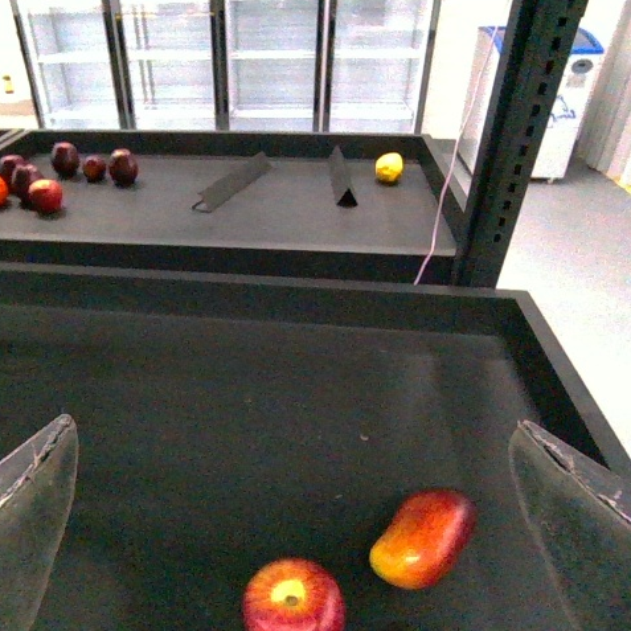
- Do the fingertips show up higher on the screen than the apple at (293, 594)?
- yes
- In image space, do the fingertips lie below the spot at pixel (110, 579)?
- no
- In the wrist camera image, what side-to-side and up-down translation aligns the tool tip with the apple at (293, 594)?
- right: 25 millimetres; down: 320 millimetres
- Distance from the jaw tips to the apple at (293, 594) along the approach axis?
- 170 millimetres
